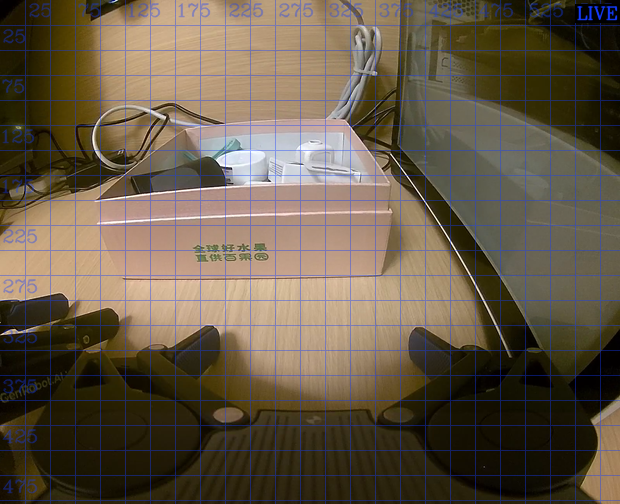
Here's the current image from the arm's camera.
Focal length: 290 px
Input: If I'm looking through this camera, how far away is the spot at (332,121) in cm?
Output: 31.5
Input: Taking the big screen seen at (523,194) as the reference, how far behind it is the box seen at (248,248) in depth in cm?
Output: 6.6
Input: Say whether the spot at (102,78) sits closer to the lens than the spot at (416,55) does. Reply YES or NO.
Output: NO.
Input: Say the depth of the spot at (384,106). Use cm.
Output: 37.7
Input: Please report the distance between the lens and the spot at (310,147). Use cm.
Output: 29.7
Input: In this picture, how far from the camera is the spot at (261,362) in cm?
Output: 15.2
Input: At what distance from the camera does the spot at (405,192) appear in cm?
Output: 32.0
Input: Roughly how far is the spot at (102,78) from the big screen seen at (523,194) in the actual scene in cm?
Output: 60.2
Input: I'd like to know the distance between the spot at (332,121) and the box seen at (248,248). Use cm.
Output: 21.5
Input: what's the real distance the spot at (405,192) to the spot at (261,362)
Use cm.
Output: 25.6
